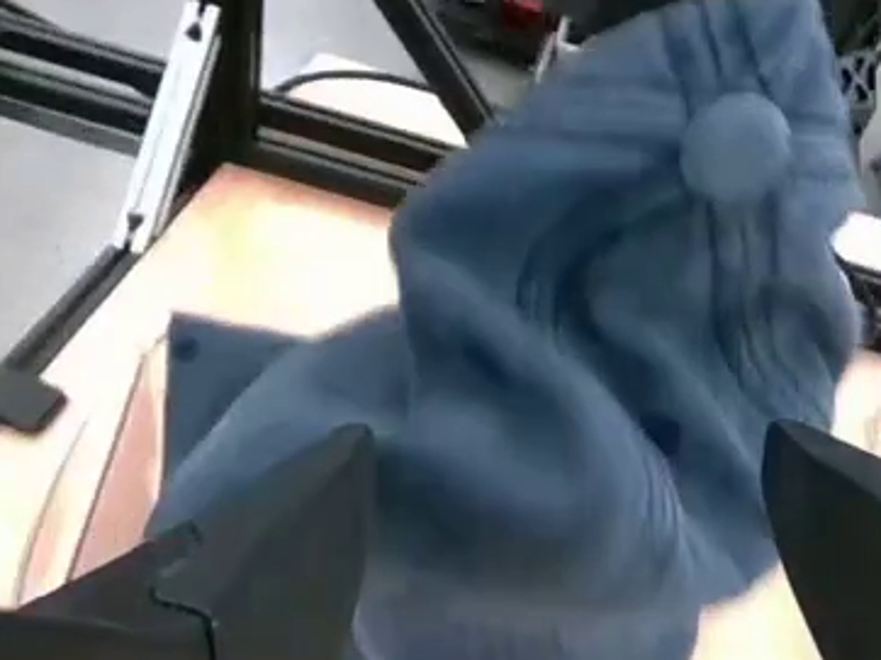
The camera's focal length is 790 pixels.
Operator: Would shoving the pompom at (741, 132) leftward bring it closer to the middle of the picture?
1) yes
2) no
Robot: 1) yes
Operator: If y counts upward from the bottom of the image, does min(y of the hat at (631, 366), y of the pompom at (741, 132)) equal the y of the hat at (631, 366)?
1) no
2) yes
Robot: 2) yes
